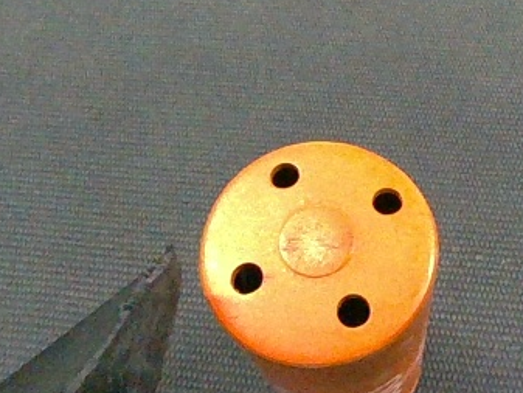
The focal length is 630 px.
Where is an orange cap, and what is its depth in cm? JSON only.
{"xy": [318, 255], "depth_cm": 11.4}
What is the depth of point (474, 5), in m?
0.267
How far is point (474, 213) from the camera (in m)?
0.207
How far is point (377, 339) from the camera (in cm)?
10.5
